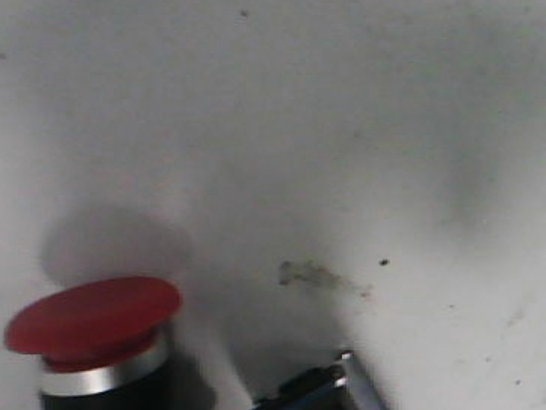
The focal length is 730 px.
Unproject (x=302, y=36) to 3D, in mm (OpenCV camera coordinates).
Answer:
(7, -39, 171)

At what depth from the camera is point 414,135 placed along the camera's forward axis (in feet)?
0.558

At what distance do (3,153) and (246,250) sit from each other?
6.4 cm

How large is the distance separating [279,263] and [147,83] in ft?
0.175

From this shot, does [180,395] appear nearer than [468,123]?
No

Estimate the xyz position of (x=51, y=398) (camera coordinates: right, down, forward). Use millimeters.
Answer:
(-49, 43, 167)

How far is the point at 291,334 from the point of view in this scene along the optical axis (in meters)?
0.183

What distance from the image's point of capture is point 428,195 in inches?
6.76

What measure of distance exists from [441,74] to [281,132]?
0.040m

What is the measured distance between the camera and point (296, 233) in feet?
0.585

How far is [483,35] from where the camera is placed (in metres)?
0.164

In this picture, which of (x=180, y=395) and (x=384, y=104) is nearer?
(x=384, y=104)

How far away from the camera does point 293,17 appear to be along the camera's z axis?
0.170 metres

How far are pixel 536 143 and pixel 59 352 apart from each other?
4.61 inches

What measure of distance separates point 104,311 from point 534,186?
10.3 centimetres

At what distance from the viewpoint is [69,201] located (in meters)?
0.187

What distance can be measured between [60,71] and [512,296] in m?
0.121

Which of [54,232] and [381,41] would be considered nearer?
[381,41]

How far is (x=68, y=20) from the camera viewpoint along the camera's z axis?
0.585 feet

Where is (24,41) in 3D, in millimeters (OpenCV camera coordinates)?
(-58, -38, 181)

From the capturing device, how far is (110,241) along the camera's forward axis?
0.188 metres
